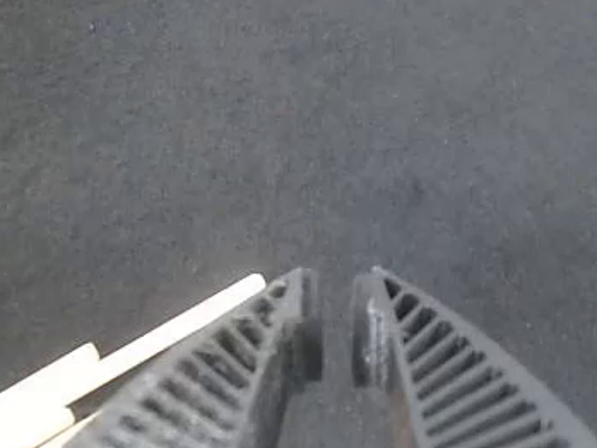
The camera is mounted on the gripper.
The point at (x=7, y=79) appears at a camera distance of 10in.
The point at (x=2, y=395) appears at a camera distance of 8in.
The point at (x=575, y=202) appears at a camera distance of 8in.
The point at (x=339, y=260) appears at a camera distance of 8in.
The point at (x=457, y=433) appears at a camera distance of 4in.
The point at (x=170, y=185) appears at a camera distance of 9in.
